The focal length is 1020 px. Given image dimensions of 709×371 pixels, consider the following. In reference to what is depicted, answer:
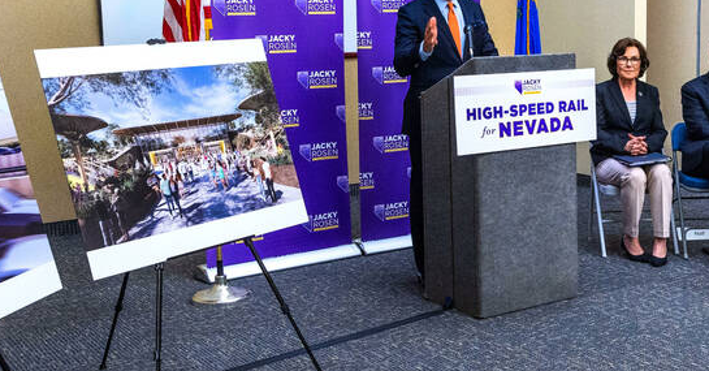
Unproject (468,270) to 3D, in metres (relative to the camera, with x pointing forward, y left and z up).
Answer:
(4.66, -0.53, -0.39)

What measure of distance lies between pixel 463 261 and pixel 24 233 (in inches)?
87.0

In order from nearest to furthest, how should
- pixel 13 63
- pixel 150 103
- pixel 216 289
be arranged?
1. pixel 150 103
2. pixel 216 289
3. pixel 13 63

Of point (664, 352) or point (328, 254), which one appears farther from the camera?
point (328, 254)

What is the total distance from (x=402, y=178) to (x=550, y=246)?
1.64 meters

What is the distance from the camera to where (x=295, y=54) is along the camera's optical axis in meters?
5.76

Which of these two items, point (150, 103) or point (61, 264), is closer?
point (150, 103)

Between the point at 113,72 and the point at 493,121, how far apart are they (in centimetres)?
172

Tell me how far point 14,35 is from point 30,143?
0.67 metres

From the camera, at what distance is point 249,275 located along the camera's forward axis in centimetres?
567

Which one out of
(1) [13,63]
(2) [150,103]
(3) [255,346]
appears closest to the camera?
(2) [150,103]

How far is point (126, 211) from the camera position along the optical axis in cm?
347

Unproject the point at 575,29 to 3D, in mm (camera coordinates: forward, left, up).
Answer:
(7797, -1721, 1218)

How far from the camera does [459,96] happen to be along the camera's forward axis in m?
4.44

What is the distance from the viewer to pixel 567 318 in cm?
459

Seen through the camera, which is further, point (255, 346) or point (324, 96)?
point (324, 96)

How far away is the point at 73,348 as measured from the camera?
15.0ft

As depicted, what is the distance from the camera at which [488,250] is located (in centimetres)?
460

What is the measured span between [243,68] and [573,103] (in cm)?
168

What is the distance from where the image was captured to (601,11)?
7.49 meters

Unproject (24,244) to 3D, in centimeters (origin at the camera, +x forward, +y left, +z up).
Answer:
(302, 92, -16)

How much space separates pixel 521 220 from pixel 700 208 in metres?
2.86

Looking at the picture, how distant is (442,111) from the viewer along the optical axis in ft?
15.6
